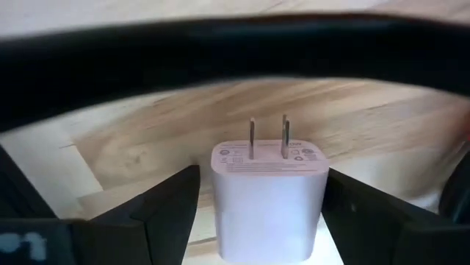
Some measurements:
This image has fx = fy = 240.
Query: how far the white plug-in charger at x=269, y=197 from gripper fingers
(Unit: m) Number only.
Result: 0.026
